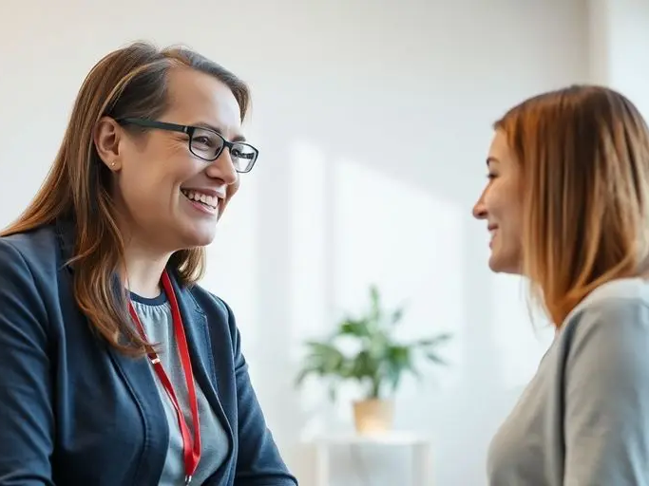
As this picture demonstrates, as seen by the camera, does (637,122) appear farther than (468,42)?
No

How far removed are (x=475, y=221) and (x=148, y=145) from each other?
346cm

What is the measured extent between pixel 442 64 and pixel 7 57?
1864 millimetres

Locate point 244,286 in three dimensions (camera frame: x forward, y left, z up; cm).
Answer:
(492, 34, -18)

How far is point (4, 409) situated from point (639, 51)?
12.4 feet

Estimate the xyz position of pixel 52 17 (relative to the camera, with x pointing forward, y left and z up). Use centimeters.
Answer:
(491, 115, 95)

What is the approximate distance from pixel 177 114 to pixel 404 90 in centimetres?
340

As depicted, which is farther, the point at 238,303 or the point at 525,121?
the point at 238,303

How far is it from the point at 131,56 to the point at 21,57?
3.27 meters

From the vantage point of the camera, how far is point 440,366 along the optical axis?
16.3ft

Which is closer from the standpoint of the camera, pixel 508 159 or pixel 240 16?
pixel 508 159

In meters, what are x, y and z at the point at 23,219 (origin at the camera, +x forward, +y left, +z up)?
(1.72, 0.44, 0.03)

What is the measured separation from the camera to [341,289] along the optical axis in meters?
4.99

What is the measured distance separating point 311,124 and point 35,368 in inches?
142

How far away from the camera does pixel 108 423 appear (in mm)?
1533

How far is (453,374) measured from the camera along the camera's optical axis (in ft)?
16.3

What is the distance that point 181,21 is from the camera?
4995 mm

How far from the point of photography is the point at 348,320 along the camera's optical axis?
464 centimetres

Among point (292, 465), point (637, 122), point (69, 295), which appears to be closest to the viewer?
point (637, 122)

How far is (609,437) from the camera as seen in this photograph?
46.8 inches

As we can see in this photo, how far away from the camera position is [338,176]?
5041mm

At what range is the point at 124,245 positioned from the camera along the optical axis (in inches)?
69.9

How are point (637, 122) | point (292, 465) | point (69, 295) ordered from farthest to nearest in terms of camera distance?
point (292, 465)
point (69, 295)
point (637, 122)
